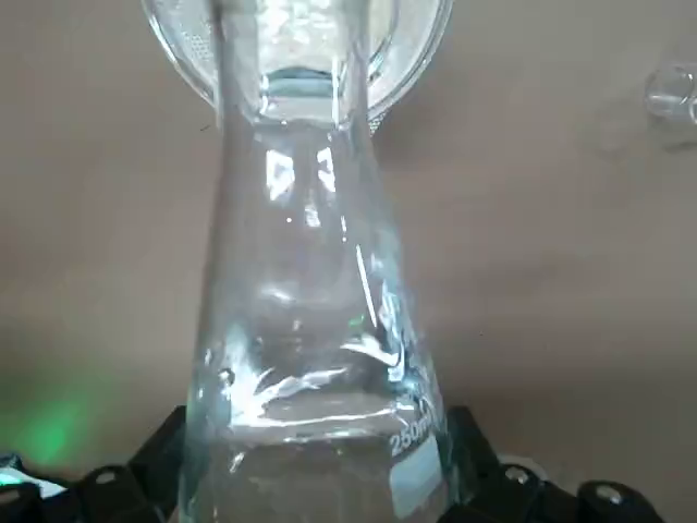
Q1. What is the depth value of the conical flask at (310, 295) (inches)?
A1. 14.2 in

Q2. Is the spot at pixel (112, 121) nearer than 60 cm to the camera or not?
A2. yes

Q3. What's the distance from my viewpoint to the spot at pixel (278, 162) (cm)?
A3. 34.4 cm

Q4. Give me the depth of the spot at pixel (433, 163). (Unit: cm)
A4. 39.6 cm

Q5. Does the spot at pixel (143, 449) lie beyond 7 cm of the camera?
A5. yes

